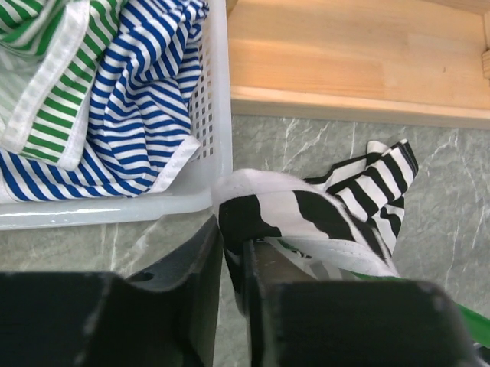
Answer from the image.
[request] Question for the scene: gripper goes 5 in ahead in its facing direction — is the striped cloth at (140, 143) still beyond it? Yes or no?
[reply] No.
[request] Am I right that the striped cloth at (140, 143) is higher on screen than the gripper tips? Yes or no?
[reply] Yes.
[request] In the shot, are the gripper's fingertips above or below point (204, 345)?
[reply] The gripper's fingertips appear above point (204, 345) in the shot.
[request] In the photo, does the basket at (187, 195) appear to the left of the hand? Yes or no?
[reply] Yes.
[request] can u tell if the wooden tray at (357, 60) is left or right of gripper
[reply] Right!
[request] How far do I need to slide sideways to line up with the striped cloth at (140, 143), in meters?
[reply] Just about 0.075 m left.
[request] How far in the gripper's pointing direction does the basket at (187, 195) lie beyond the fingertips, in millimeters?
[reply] About 71 mm along the axis.
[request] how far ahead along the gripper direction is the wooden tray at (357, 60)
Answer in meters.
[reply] About 0.351 m along the axis.
